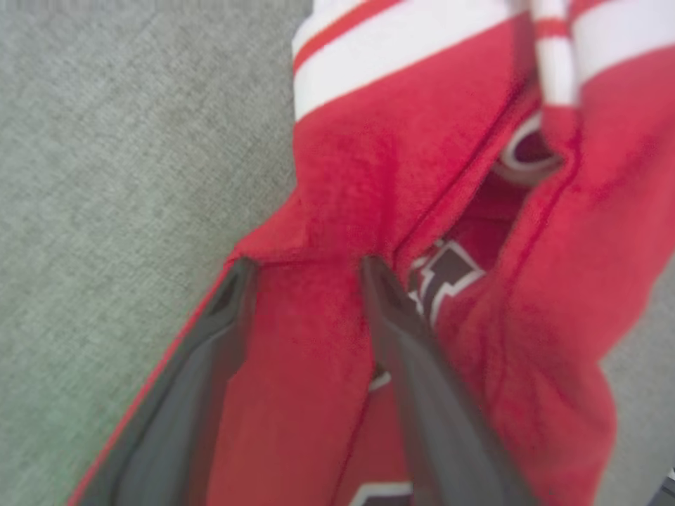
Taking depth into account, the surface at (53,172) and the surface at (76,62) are 1.1 inches apart.
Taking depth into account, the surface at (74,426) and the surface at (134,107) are 3.4 inches apart.
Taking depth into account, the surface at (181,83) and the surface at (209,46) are 0.5 inches apart.
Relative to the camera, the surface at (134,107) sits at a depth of 3.2 inches.
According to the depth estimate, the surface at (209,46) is 3.3 inches from the camera.
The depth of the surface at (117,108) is 3.2 inches.
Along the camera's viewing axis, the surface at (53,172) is 3.2 inches out.
